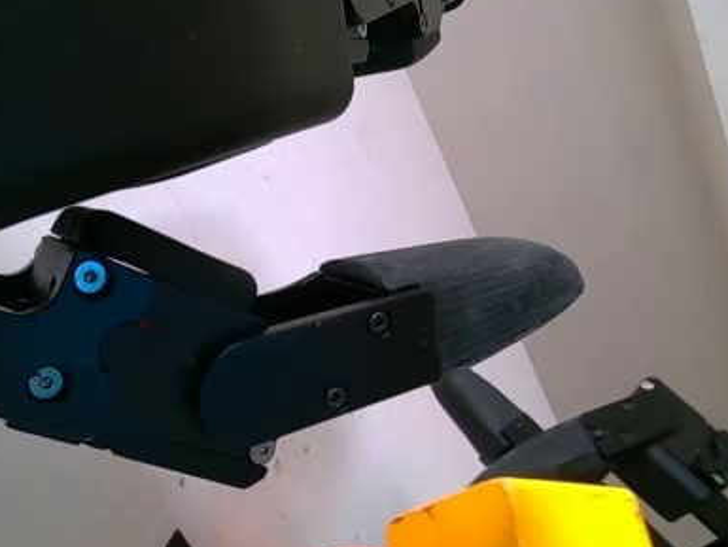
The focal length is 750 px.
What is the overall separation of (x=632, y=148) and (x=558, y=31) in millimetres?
125

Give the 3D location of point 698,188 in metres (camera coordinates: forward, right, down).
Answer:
(0.690, 0.296, -0.076)

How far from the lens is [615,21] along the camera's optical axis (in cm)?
63.7

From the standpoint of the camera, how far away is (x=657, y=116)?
26.27 inches

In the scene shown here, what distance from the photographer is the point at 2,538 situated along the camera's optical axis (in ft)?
0.492

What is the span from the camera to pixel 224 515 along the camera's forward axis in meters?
0.220

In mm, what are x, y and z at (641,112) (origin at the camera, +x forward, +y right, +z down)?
(667, 239, -139)

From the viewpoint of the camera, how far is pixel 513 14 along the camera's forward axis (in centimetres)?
64.7

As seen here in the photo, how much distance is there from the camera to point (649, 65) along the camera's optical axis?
25.53 inches

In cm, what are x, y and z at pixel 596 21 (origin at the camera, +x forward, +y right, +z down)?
(63.9, 19.2, -20.9)

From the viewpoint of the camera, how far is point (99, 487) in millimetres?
179

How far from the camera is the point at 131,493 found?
18.9 cm

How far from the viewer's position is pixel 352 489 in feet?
1.006

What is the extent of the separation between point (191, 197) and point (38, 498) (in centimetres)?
14.0
